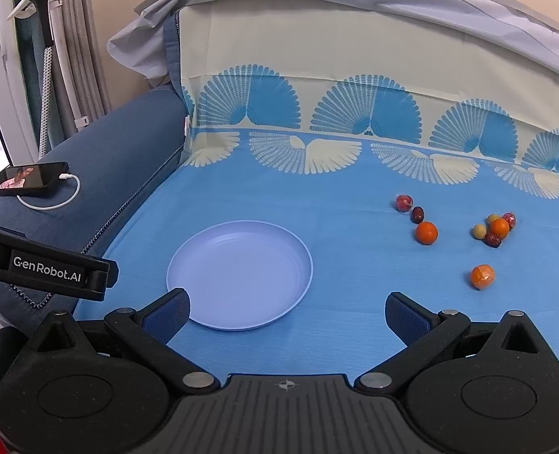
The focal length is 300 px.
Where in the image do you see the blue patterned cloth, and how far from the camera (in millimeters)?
[351,202], 545 millimeters

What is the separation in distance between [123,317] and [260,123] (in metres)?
0.703

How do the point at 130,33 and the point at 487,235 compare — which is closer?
the point at 487,235

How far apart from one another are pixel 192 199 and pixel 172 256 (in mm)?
161

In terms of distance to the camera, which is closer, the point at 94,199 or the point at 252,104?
the point at 94,199

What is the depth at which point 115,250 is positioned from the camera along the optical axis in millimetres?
441

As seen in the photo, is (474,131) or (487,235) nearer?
(487,235)

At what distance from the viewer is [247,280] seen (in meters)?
0.409

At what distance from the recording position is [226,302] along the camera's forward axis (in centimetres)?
38.2

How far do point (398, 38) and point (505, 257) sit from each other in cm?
53.2

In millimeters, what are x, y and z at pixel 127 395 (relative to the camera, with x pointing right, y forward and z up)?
(-31, 48, -34)

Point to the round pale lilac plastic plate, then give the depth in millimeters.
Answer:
[194,258], 437 millimeters

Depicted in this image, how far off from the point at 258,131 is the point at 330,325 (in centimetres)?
54.1

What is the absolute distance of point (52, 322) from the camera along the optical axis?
71 mm

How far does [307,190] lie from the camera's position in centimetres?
58.3

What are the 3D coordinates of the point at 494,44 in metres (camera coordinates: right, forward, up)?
(0.532, 0.502, 0.453)

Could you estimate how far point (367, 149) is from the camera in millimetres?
683

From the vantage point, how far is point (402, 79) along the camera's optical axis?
614mm

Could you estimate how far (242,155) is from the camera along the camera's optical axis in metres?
0.705
